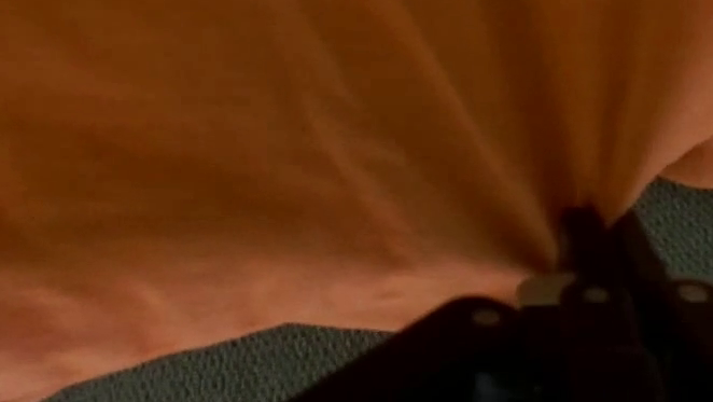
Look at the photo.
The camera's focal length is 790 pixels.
The range from the camera to pixel (x=367, y=5) is 6 inches.
In this image, the depth of pixel (x=533, y=11) is roughly 6 inches.
The distance between the camera and pixel (x=231, y=79) comes out to 6 inches.
The range from the camera to pixel (x=581, y=16) is 6 inches.
From where the picture was taken, pixel (x=607, y=147) is about 6 inches away.
Pixel (x=144, y=8) lies at roughly 6 inches from the camera.
